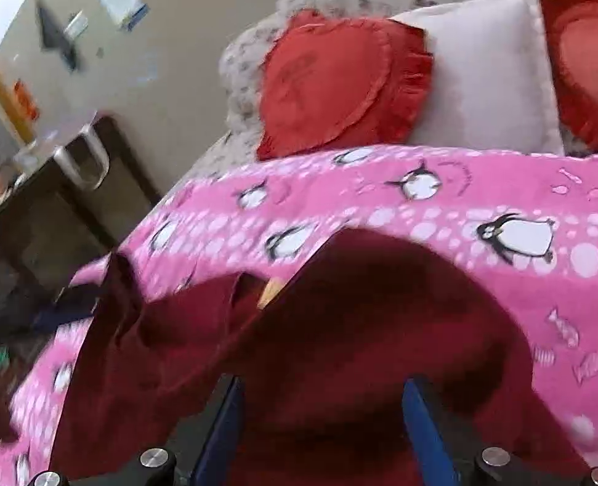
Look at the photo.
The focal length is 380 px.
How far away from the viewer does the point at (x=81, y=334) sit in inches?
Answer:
17.0
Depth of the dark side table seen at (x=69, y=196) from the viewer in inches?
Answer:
85.2
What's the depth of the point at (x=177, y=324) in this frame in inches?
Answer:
11.4
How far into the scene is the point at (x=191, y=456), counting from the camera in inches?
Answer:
2.9
